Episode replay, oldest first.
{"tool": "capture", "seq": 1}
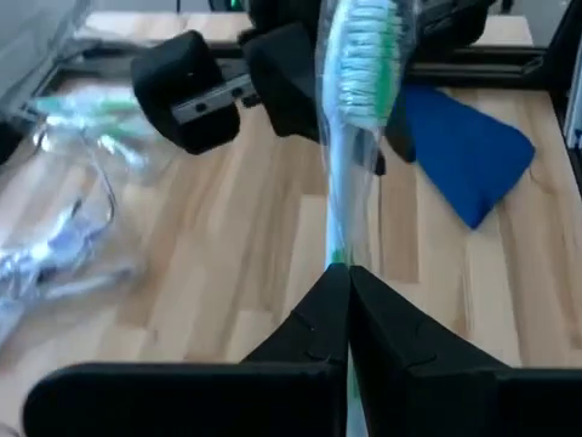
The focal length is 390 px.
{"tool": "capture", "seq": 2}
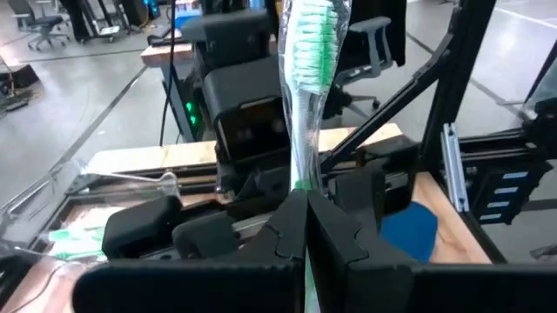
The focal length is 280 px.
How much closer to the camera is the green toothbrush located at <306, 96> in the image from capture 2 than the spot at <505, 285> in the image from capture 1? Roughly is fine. 27 centimeters
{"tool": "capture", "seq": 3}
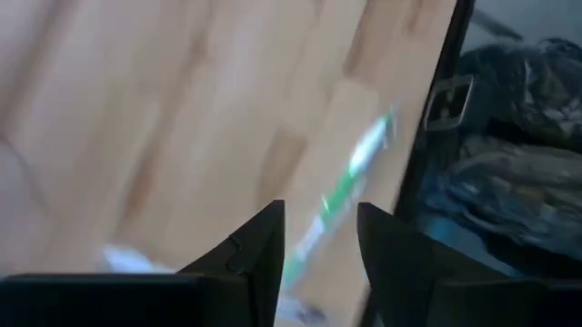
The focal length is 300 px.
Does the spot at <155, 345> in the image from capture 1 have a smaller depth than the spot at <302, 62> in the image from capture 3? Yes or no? no
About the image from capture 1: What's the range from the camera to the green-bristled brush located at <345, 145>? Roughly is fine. 11 centimeters
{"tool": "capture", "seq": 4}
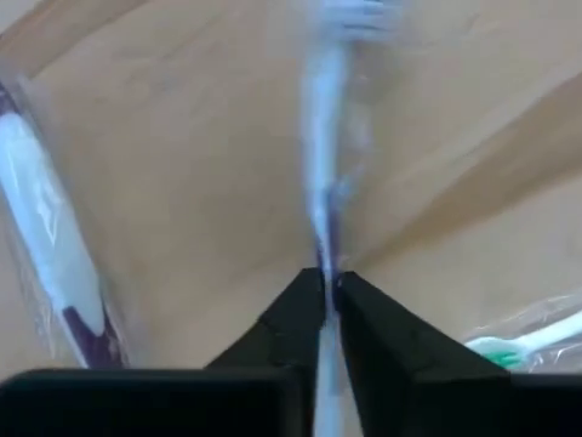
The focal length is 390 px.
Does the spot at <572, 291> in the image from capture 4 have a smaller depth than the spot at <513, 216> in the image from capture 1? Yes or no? yes
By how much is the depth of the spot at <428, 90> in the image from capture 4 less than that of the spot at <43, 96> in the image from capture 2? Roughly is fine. 349 centimeters
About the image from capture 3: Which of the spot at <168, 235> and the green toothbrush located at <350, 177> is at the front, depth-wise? the spot at <168, 235>
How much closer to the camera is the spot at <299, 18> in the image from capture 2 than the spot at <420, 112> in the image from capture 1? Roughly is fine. 42 centimeters
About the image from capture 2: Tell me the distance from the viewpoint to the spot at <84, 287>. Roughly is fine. 3 centimeters
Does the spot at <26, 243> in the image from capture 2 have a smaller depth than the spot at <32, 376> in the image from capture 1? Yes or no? no
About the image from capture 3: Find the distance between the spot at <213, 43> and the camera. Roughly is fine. 26 centimeters
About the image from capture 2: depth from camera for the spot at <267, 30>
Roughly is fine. 19 centimeters
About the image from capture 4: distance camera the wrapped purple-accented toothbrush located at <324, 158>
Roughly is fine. 11 centimeters
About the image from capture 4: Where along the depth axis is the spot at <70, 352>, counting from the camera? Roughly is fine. 11 centimeters
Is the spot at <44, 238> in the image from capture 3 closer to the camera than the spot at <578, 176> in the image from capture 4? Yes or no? no
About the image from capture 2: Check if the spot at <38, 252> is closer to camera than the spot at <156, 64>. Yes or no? yes
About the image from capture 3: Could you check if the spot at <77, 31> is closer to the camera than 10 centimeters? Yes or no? no
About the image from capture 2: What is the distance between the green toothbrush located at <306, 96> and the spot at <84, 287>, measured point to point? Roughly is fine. 9 centimeters
